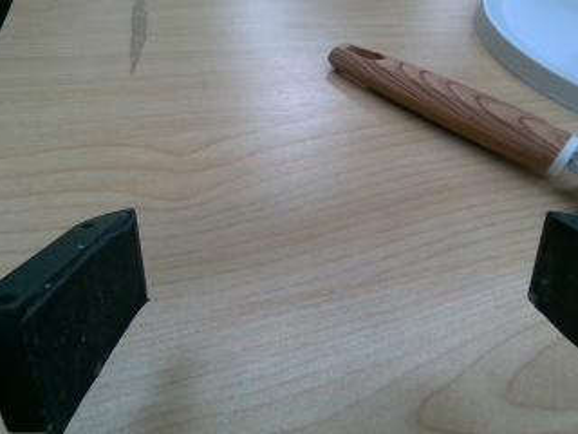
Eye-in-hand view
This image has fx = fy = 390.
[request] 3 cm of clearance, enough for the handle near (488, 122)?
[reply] yes
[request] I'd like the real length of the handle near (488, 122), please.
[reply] 11.7 cm
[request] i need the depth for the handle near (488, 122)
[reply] 16.4 cm
